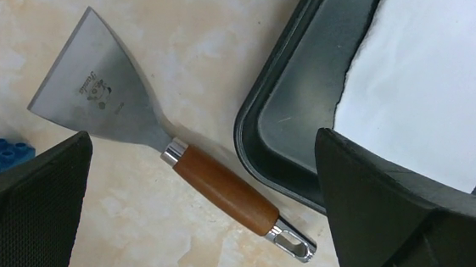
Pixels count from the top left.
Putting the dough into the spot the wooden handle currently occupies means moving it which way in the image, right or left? Left
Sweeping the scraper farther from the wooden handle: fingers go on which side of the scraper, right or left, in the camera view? Right
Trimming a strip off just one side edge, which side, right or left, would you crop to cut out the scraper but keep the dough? Left
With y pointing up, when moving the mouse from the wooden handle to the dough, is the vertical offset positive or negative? Positive
